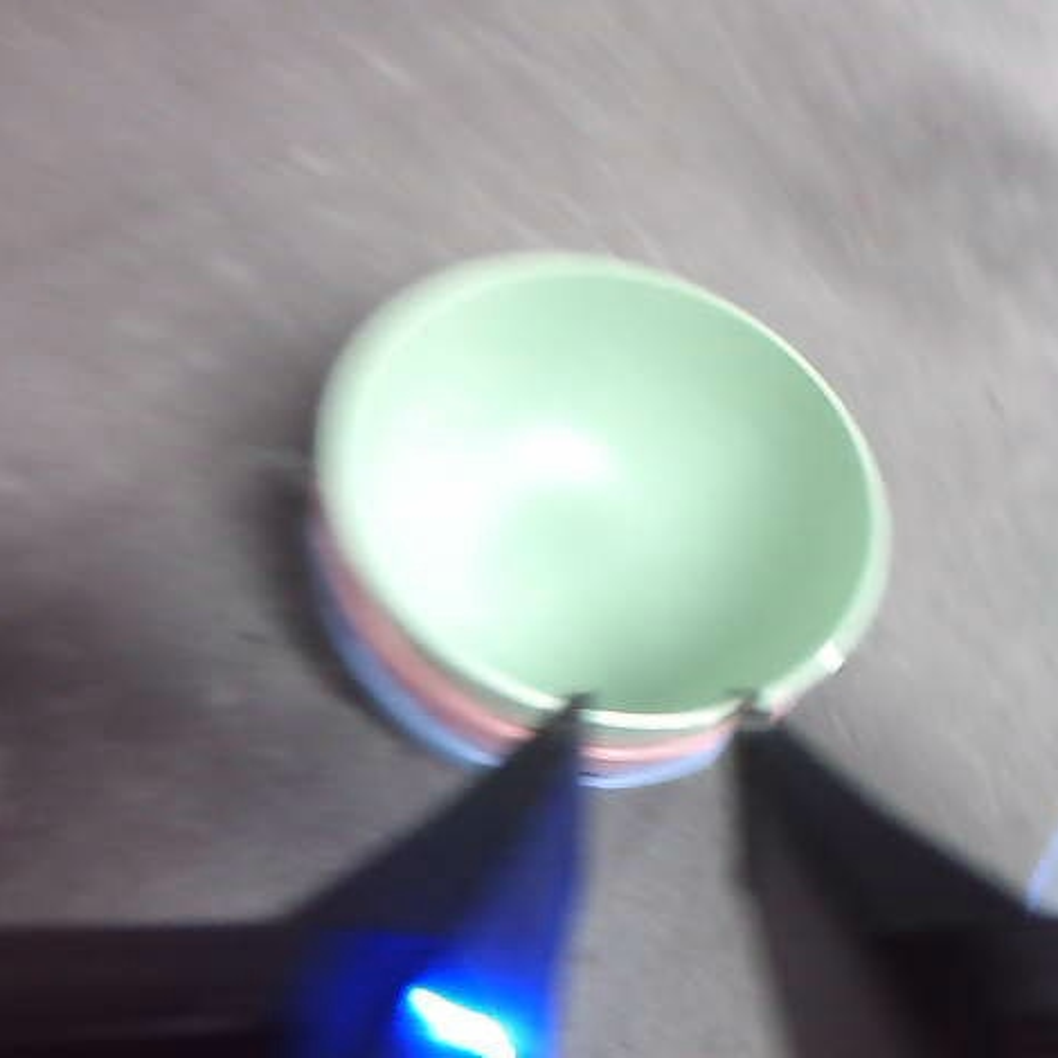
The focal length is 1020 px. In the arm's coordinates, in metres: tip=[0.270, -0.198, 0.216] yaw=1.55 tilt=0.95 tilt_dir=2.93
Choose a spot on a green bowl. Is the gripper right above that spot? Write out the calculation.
Green bowl: at (602, 494)
Going straight down, the gripper lands at: (476, 975)
Offset right in the picture: about 0.025 m
Offset up in the picture: about 0.152 m
Picture right, in the arm's axes = (cos(yaw), sin(yaw)) = (cos(1.55), sin(1.55)) = (0.021, 1.000)
Picture up, in the arm's axes = (-sin(yaw), cos(yaw)) = (-1.000, 0.021)
Move = offset right * picture right + offset up * picture up = 0.025 * (0.021, 1.000) + 0.152 * (-1.000, 0.021) = (-0.151, 0.028) m
New position = tip + move = (0.270, -0.198) + (-0.151, 0.028) = (0.119, -0.170) m
Distance to move = sqrt((-0.151)^2 + 0.028^2) = 0.154 m
Lined up (within 0.02 m)? 0.154 >= 0.02, so no
